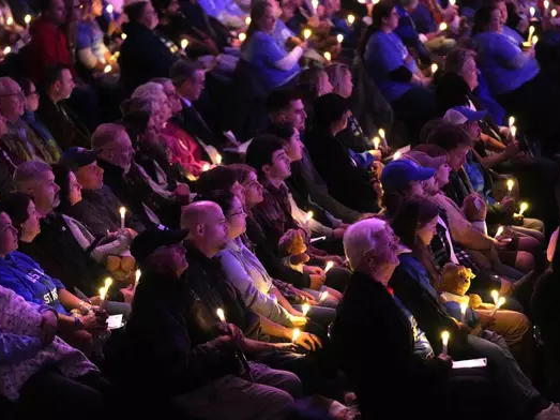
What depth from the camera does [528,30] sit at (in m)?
20.6

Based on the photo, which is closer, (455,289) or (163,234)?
(163,234)

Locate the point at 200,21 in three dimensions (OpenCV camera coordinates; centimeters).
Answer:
(-68, -161, 2002)

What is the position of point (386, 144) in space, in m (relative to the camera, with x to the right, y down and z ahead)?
(0.73, -0.45, 16.14)

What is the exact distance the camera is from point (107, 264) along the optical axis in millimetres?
11338

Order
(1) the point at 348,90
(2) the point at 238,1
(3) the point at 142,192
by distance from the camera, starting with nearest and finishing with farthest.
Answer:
1. (3) the point at 142,192
2. (1) the point at 348,90
3. (2) the point at 238,1

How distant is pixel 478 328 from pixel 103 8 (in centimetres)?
1019

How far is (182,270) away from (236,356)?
38 cm

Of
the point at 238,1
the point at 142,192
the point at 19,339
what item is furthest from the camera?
the point at 238,1

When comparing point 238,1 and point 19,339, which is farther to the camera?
point 238,1

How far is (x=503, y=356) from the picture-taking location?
997cm

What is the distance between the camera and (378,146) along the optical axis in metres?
15.8

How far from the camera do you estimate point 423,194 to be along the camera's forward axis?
1189 cm

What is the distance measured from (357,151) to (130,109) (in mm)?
1868

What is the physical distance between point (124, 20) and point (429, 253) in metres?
9.50

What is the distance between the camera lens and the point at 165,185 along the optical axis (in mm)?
14004

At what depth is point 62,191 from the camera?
1176cm

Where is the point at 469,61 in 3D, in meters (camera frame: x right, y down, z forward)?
(1.35, -1.06, 16.69)

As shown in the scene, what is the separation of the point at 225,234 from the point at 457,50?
7.04 metres

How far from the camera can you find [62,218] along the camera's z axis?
37.5 feet

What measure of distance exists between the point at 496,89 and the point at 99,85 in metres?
3.15

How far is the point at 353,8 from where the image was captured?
2268cm

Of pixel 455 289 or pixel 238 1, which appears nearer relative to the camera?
pixel 455 289
